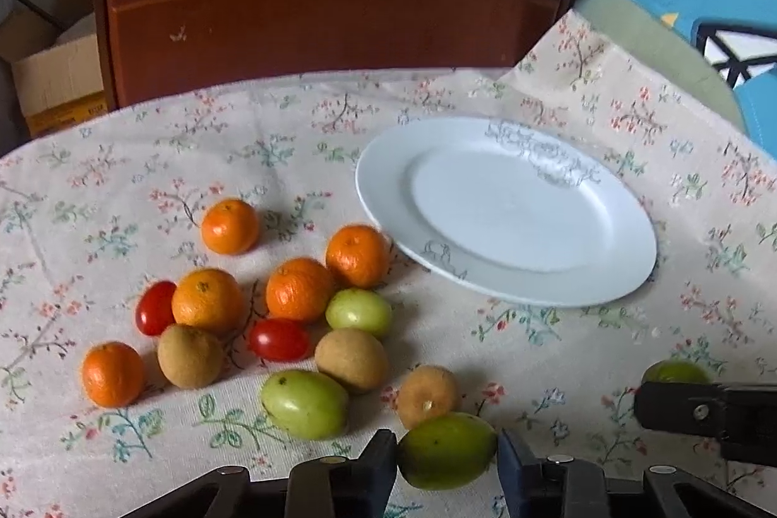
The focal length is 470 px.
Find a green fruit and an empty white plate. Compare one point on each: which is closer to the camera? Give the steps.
Green fruit: pixel (447, 448), depth ≈ 14.1 cm
Empty white plate: pixel (505, 209), depth ≈ 30.2 cm
Depths: 14.1 < 30.2
Closer: green fruit
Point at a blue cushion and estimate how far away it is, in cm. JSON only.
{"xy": [765, 55], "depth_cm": 25.6}
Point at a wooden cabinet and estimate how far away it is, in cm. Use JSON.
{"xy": [322, 10], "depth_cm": 32.6}
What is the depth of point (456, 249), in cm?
25.8
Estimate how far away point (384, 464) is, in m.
0.12
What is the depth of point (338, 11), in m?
0.33
